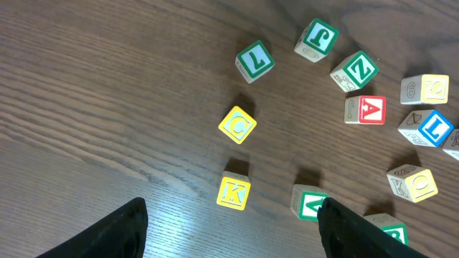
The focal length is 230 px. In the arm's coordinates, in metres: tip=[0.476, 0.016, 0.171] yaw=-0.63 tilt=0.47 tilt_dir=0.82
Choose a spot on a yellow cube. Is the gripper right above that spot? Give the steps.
Yellow cube: pixel (238, 124)
Spot straight below the gripper: (221, 159)
Gap right in the picture ≈ 0.016 m
Gap up in the picture ≈ 0.040 m
Picture right, in the arm's axes = (cos(yaw), sin(yaw)) = (cos(-0.63), sin(-0.63)) = (0.808, -0.589)
Picture up, in the arm's axes = (-sin(yaw), cos(yaw)) = (0.589, 0.808)
Move = gap right × picture right + gap up × picture up = 0.016 × (0.808, -0.589) + 0.040 × (0.589, 0.808) = (0.036, 0.023) m
New position = tip + move = (0.476, 0.016) + (0.036, 0.023) = (0.512, 0.039) m
Distance to move = √(0.036² + 0.023²) = 0.043 m
Lined up (within 0.02 m)? 0.043 ≥ 0.02, so no
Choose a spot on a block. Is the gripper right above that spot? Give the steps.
Block: pixel (426, 128)
Spot straight below the gripper: (221, 159)
Gap right in the picture ≈ 0.219 m
Gap up in the picture ≈ 0.039 m
Picture right, in the arm's axes = (cos(yaw), sin(yaw)) = (cos(-0.63), sin(-0.63)) = (0.808, -0.589)
Picture up, in the arm's axes = (-sin(yaw), cos(yaw)) = (0.589, 0.808)
Move = gap right × picture right + gap up × picture up = 0.219 × (0.808, -0.589) + 0.039 × (0.589, 0.808) = (0.200, -0.097) m
New position = tip + move = (0.476, 0.016) + (0.200, -0.097) = (0.676, -0.081) m
Distance to move = √(0.200² + (-0.097)²) = 0.222 m
Lined up (within 0.02 m)? 0.222 ≥ 0.02, so no
